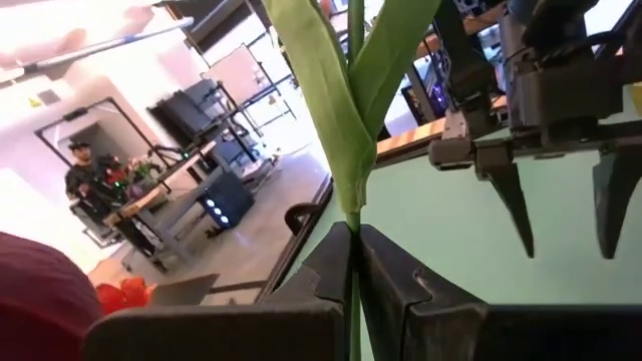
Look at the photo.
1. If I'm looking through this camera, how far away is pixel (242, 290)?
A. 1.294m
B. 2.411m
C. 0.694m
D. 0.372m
B. 2.411m
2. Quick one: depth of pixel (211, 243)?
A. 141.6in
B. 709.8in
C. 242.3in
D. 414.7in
A. 141.6in
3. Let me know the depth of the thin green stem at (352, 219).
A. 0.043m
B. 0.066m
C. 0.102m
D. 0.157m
C. 0.102m
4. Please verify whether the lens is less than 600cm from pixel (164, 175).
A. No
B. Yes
B. Yes
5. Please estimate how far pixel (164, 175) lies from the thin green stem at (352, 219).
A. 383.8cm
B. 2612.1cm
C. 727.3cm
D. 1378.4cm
A. 383.8cm
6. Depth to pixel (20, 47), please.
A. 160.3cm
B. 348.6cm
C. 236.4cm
B. 348.6cm
